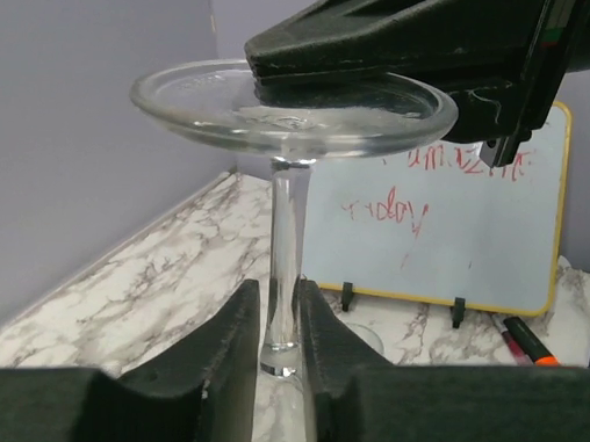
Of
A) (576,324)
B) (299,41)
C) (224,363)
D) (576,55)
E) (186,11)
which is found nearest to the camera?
(224,363)

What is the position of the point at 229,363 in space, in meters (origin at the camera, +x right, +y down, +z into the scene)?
(-0.012, 0.026, 0.083)

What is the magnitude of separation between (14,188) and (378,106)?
0.67 metres

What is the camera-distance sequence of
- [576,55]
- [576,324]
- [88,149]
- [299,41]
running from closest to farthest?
1. [299,41]
2. [576,55]
3. [576,324]
4. [88,149]

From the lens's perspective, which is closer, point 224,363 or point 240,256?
point 224,363

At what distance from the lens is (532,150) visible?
58.6 cm

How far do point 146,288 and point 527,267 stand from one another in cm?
54.9

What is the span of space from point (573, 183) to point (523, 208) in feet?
0.48

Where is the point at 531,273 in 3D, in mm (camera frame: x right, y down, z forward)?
(304, 67, 577)

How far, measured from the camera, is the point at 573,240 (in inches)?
27.96

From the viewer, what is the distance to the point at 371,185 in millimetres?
641

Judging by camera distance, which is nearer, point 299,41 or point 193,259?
point 299,41

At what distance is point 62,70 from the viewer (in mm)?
648

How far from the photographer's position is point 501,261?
1.930 ft

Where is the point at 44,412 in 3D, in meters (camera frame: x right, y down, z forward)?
(-0.018, 0.014, 0.032)

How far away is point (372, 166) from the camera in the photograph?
0.64 m

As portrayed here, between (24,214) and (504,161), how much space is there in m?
0.68

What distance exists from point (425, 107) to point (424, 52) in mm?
23

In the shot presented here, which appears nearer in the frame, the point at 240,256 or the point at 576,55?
the point at 576,55

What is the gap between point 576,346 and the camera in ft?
1.84

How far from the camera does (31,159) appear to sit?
64.5 centimetres

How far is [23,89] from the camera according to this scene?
611mm

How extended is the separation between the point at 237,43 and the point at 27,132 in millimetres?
416
